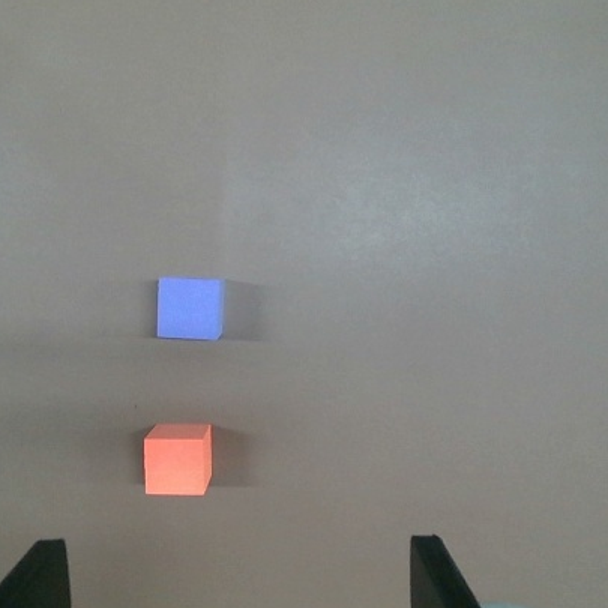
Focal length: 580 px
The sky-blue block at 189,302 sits 43.2 cm from the gripper's fingertips.
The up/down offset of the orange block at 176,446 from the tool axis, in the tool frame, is 10.4 cm down.
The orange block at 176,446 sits 44.8 cm from the gripper's fingertips.
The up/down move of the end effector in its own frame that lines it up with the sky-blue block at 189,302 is 4.4 cm up.
